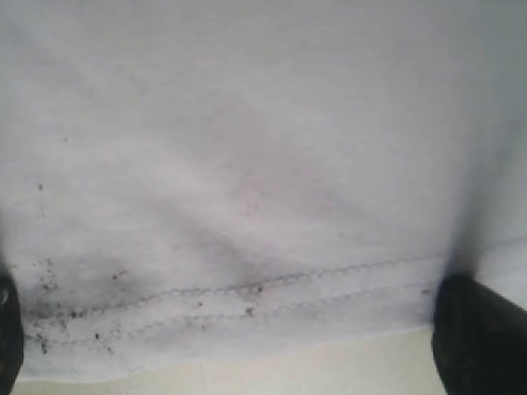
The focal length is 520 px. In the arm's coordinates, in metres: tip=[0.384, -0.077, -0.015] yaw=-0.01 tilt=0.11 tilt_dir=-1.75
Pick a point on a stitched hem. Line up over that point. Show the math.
Stitched hem: at (240, 290)
Where the gripper would land: (234, 315)
Gap right in the picture: about 0.001 m
Gap up in the picture: about 0.005 m
Picture right, in the arm's axes = (cos(yaw), sin(yaw)) = (cos(-0.01), sin(-0.01)) = (1.000, -0.010)
Picture up, in the arm's axes = (-sin(yaw), cos(yaw)) = (0.010, 1.000)
Move = gap right * picture right + gap up * picture up = 0.001 * (1.000, -0.010) + 0.005 * (0.010, 1.000) = (0.001, 0.005) m
Target = tip + move = (0.384, -0.077) + (0.001, 0.005) = (0.385, -0.072) m
Length of the move = sqrt(0.001^2 + 0.005^2) = 0.005 m
Lined up to begin with (within 0.02 m)? 0.005 < 0.02, so yes
